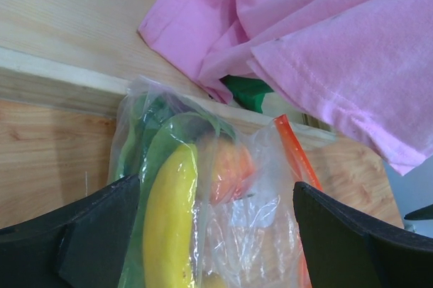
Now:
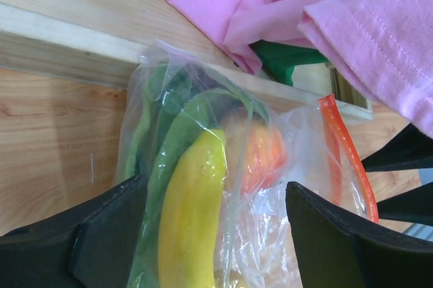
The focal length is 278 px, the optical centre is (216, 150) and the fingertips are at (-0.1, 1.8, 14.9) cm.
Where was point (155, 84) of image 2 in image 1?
[138, 108]
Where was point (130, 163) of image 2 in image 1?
[120, 171]
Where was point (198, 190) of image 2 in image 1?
[174, 190]
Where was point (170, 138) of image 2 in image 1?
[152, 151]
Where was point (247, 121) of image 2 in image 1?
[215, 137]
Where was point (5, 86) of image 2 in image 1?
[16, 116]
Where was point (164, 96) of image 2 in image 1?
[145, 115]
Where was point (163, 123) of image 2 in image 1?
[146, 140]
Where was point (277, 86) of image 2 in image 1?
[244, 112]
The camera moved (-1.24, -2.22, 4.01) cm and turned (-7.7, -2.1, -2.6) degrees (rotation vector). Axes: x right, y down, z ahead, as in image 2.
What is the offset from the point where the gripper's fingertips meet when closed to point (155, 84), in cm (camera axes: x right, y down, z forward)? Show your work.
In image 1: (138, 108)
Lens distortion: small
Corrected for the turn = (138, 108) rotated by (7.7, 2.1, 2.6) degrees = (150, 66)
Disparity in y = 66 − 84 = -18 px
Pixels from centre = 66 − 150 = -84 px
Depth = (focal length × move down − pixels from centre × move ahead) ÷ disparity = (278 × (-2.22) − (-84) × 4.01) ÷ (-18) = (-617.16 − (-336.84)) ÷ (-18) = -280.32 ÷ (-18) = 15.6 cm
Right of the camera = (x − centre x) × depth ÷ focal length = (155 − 216) × 15.6 ÷ 278 = -3.4 cm
Down from the camera = (y − centre y) × depth ÷ focal length = (84 − 150) × 15.6 ÷ 278 = -3.7 cm
Offset = (right, down, depth) − fingertips = (-3.4, -3.7, 15.6) − (-0.1, 1.8, 14.9) = (-3.3, -5.5, 0.7) cm
Would closing now pinch that exact spot? no
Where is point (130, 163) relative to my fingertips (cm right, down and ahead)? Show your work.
In image 1: (120, 171)
Lens distortion: small
Corrected for the turn = (120, 171) rotated by (7.7, 2.1, 2.6) degrees = (131, 129)
Disparity in y = 129 − 163 = -34 px
Pixels from centre = 129 − 150 = -21 px
Depth = (focal length × move down − pixels from centre × move ahead) ÷ disparity = (278 × (-2.22) − (-21) × 4.01) ÷ (-34) = (-617.16 − (-84.21)) ÷ (-34) = -532.95 ÷ (-34) = 15.7 cm
Right of the camera = (x − centre x) × depth ÷ focal length = (130 − 216) × 15.7 ÷ 278 = -4.9 cm
Down from the camera = (y − centre y) × depth ÷ focal length = (163 − 150) × 15.7 ÷ 278 = 0.7 cm
Offset = (right, down, depth) − fingertips = (-4.9, 0.7, 15.7) − (-0.1, 1.8, 14.9) = (-4.8, -1.1, 0.8) cm
Would closing now pinch that exact spot? maybe
